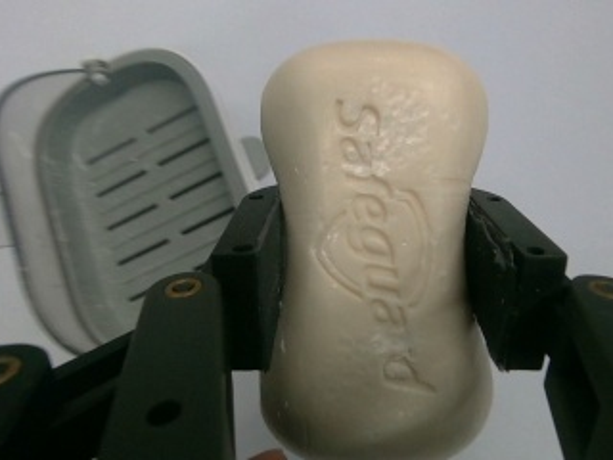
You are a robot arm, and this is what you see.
Along the viewing direction, how far away is the grey soap box at (112, 221)? In meters, please. Leave out the unit.

0.186

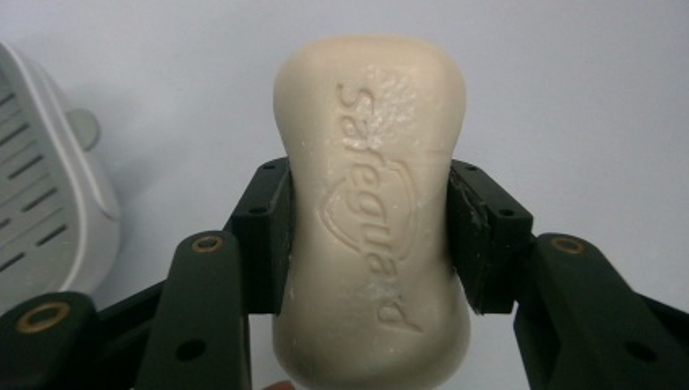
Along the viewing direction, how far away is the white slotted soap dish at (39, 186)? In meters, please. Leave out the unit.

0.144

